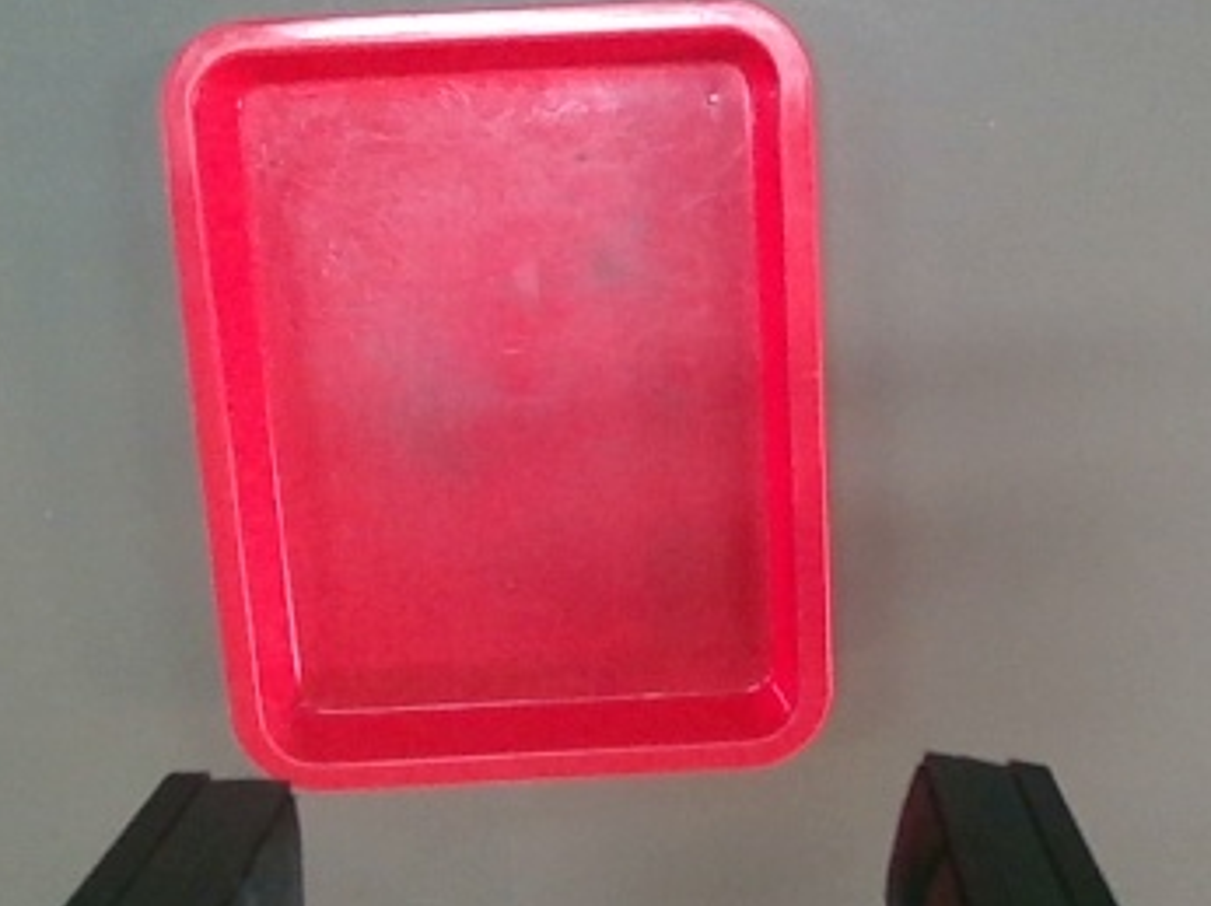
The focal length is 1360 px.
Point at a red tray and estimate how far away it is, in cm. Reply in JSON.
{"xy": [502, 246], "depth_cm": 58.7}
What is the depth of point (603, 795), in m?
0.635
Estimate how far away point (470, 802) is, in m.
0.634
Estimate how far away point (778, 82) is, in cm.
55.2
